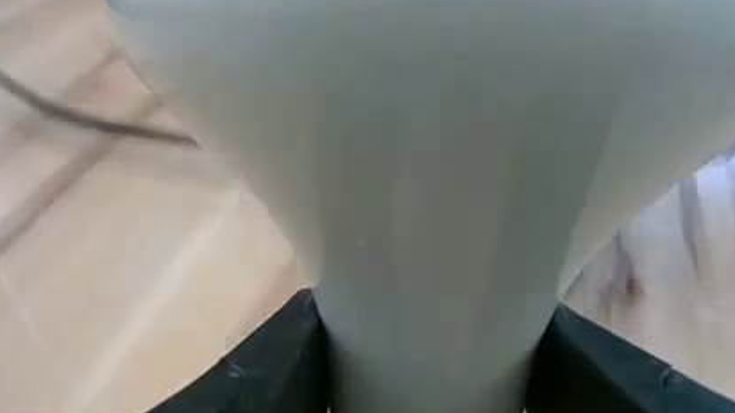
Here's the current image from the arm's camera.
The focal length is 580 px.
Query: So how far away from us is point (473,236) in this picture, in mm? Number only.
Result: 65
Query: How far into the scene is the wide globe located at (480,106), counting from the camera, in mm? Number only.
Result: 54
Query: Please identify which of point (526,390) and point (108,195) is nearest the camera.
Result: point (526,390)
Query: distance from camera to point (422,374), in mm? Number only.
Result: 79
Query: Find the distance between point (93,297) and the camera. (Unit: mm) Number only.
Result: 225
Query: How far into the scene is point (213,349), counting from the camera, in mm? Number only.
Result: 212
Query: Can you tell if point (374,295) is more than 30 mm away from the camera?
Result: Yes.
